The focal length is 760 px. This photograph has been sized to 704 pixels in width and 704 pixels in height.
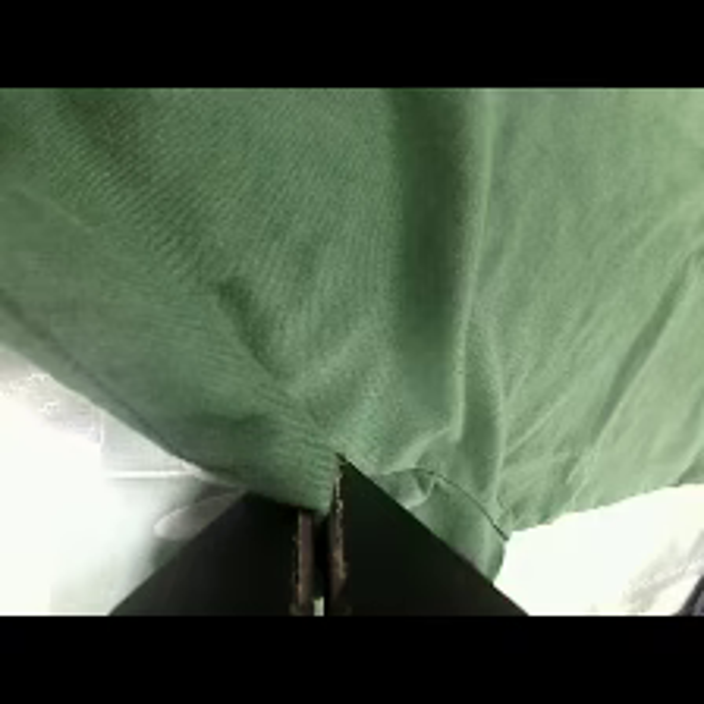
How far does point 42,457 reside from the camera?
0.162 metres

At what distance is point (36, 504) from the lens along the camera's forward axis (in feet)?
0.548

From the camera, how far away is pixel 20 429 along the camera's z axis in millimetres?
155

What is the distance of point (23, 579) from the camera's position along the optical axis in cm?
17.5

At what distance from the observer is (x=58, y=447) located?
0.163 meters
